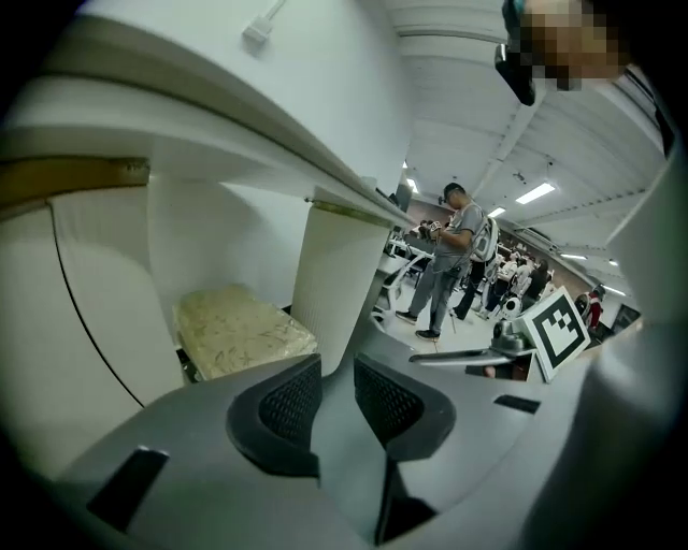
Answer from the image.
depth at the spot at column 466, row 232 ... 1.291 metres.
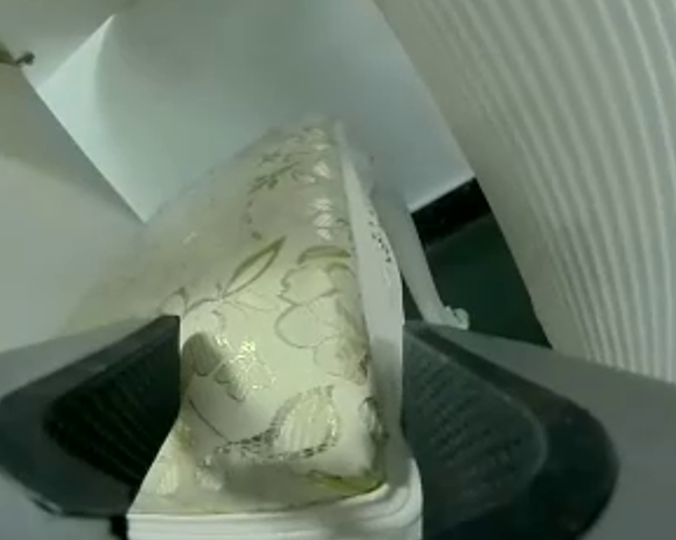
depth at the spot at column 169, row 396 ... 0.092 metres.
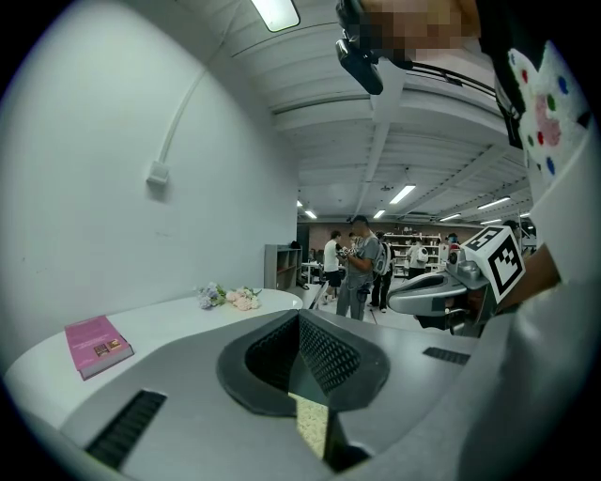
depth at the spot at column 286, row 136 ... 1.767 metres.
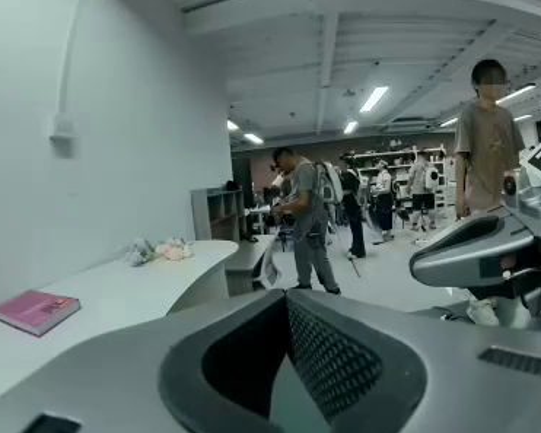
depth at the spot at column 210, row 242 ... 1.157 metres.
